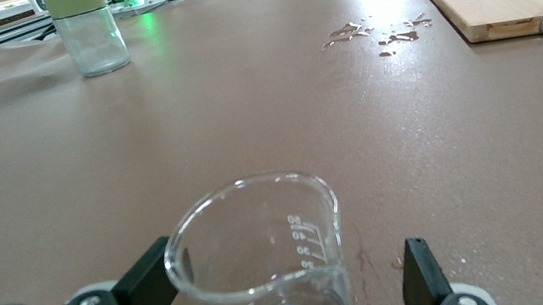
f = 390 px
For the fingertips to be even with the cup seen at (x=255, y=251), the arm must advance 0.6 cm.
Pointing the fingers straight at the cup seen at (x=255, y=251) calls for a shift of 1.8 cm left and 0.5 cm down.
